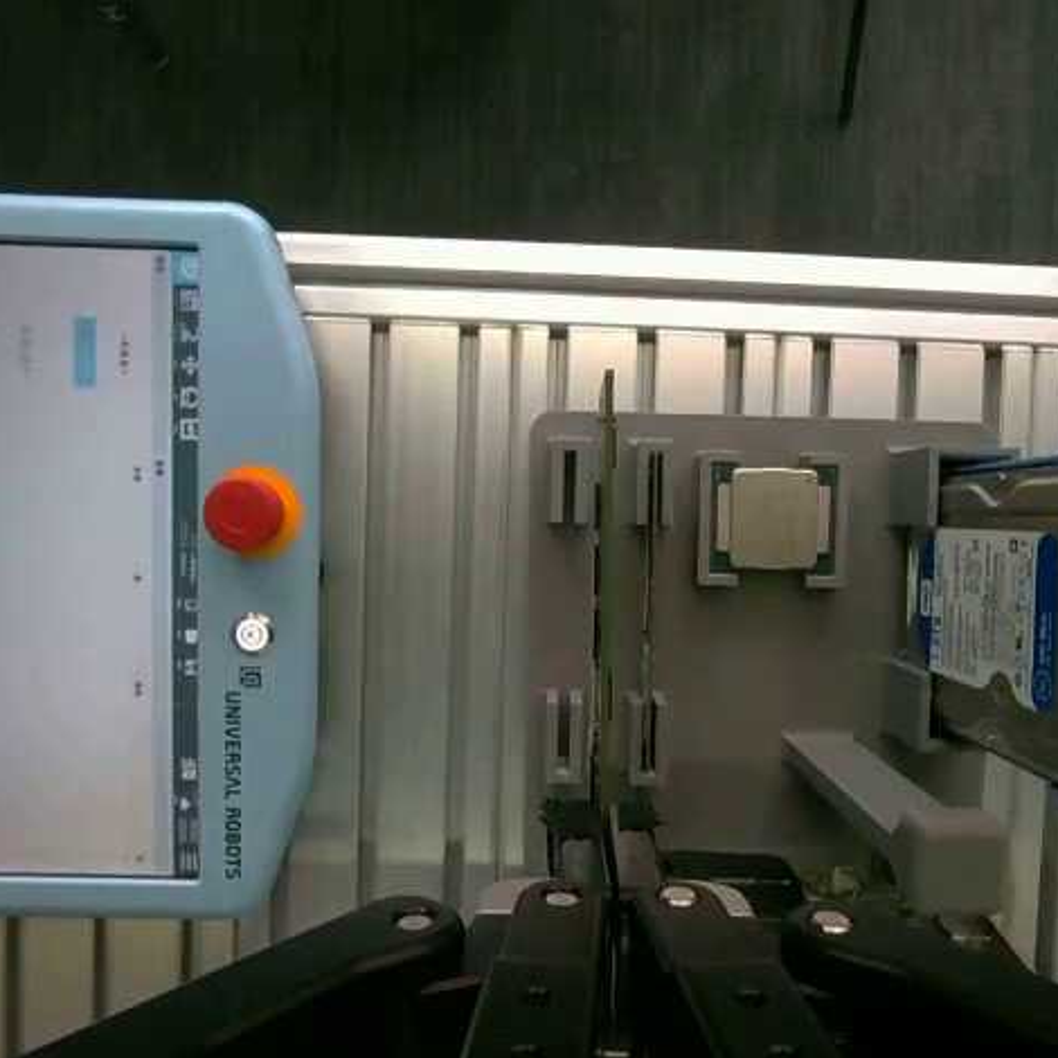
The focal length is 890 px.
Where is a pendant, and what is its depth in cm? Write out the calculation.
Pixel: (50, 566)
Endpoints: (84, 199), (84, 915)
Size in the image = 915 - 199 = 716 px
Actual size ≈ 29.3 cm
Depth = focal length · actual size / size in the image = 890 · 29.3 / 716 = 36.4 cm
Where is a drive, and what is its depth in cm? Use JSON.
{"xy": [1016, 620], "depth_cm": 30.4}
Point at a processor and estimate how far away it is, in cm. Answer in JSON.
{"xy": [773, 518], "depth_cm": 38.2}
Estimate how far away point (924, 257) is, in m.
1.263
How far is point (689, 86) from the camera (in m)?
1.245
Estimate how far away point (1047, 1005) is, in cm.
8.3
